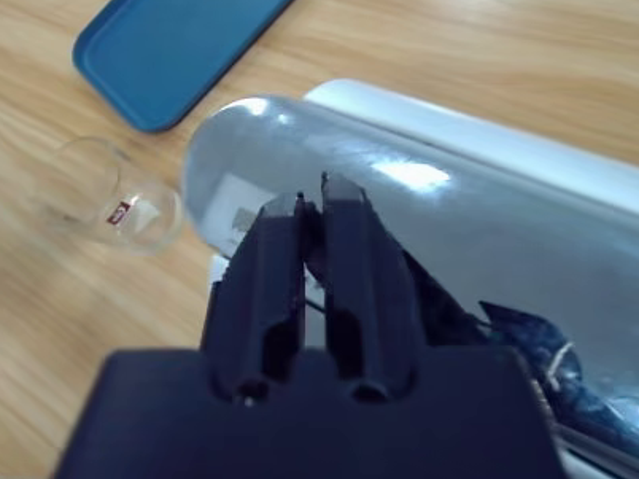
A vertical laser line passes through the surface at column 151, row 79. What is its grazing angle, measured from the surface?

approximately 89°

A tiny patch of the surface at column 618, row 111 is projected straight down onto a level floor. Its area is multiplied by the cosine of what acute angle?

approximately 0°

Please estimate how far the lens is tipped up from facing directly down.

approximately 22°

